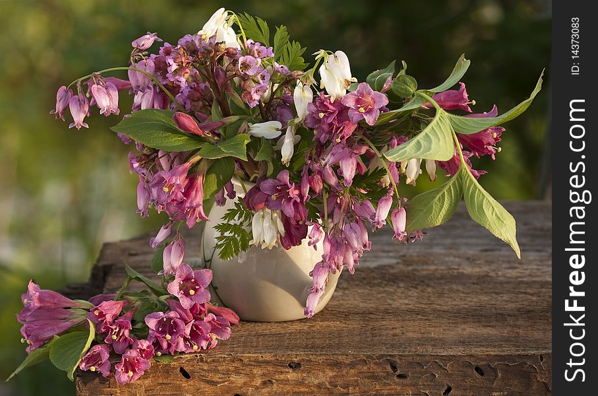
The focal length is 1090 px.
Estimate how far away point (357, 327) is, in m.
0.859
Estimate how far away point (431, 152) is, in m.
0.702
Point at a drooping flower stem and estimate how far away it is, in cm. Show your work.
Position in the image: (137, 70)
Edge pixels: (76, 79), (186, 109)
Size in the image = √((186 − 76)² + (109 − 79)²) = 114 px
Actual size ≈ 7.9 cm
Distance from the camera = focal length × actual size ÷ size in the image = 1090 × 7.9 ÷ 114 = 75.5 cm
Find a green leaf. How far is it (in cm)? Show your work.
Position in the image: (495, 121)
Edge pixels: (455, 130), (541, 88)
Size in the image = √((541 − 455)² + (130 − 88)²) = 96 px
Actual size ≈ 6.5 cm
Distance from the camera = focal length × actual size ÷ size in the image = 1090 × 6.5 ÷ 96 = 73.8 cm
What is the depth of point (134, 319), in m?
0.802
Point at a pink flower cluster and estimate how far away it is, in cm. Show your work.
Position in the image: (126, 322)
Edge pixels: (21, 328), (237, 320)
Size in the image = √((237 − 21)² + (328 − 320)²) = 216 px
Actual size ≈ 15.5 cm
Distance from the camera = focal length × actual size ÷ size in the image = 1090 × 15.5 ÷ 216 = 78.2 cm
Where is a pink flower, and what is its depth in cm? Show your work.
Position in the image: (47, 299)
Edge pixels: (21, 296), (90, 305)
Size in the image = √((90 − 21)² + (305 − 296)²) = 70 px
Actual size ≈ 5.0 cm
Distance from the camera = focal length × actual size ÷ size in the image = 1090 × 5.0 ÷ 70 = 77.9 cm
